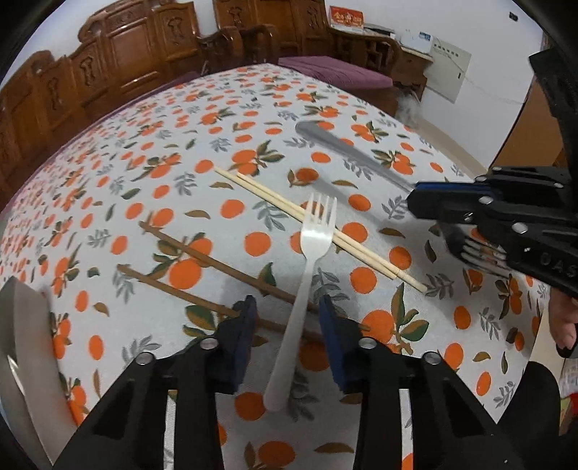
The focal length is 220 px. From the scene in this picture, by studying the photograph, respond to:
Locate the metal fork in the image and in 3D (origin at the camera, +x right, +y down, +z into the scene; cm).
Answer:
[346,148], at (3.8, -6.4, 13.2)

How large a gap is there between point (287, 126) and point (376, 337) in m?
0.259

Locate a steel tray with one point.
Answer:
(21,325)

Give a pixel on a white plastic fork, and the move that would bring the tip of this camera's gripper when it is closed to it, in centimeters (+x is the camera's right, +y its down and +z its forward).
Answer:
(310, 260), offset (1.6, -2.4, 2.9)

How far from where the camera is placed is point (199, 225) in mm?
176

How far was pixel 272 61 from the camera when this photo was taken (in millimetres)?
541

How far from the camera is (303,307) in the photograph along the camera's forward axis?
141 millimetres

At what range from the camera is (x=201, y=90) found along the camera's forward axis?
362 mm

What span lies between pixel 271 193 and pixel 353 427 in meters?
0.193

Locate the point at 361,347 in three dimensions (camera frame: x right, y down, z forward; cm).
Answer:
(2.8, 3.9, 7.5)

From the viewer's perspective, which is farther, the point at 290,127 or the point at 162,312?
the point at 290,127

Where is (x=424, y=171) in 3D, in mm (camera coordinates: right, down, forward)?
(167, -92, 226)

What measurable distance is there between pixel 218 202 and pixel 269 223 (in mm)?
53

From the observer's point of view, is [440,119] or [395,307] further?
[440,119]

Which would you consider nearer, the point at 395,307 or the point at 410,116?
the point at 395,307

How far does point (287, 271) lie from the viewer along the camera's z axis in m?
0.156

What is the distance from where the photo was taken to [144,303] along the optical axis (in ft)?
0.453

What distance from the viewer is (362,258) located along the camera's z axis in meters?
0.162

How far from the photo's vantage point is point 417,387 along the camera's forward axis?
0.058m

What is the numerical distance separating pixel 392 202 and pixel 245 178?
144mm
